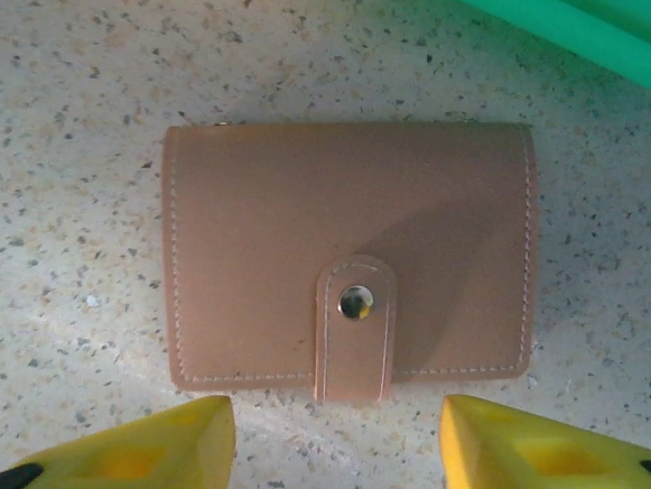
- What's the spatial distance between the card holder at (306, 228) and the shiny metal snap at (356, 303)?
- 25 mm
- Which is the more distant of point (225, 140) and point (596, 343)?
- point (596, 343)
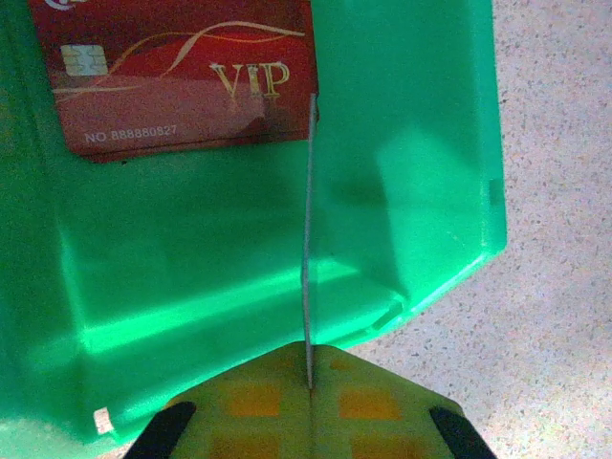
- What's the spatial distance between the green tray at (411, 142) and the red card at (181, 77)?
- 77 mm
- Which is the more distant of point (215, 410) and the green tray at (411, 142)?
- the green tray at (411, 142)
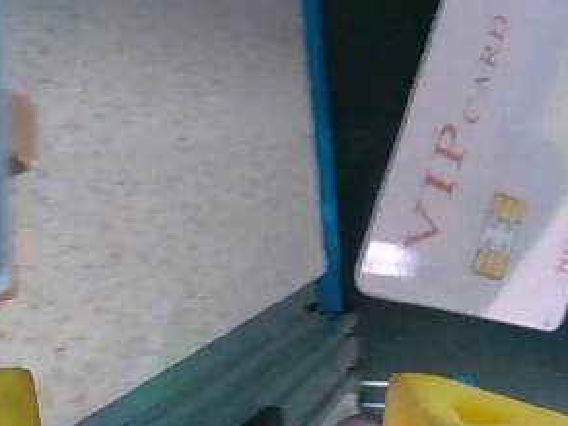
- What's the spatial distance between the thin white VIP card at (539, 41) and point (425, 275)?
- 34 mm
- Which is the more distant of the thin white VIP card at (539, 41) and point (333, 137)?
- point (333, 137)
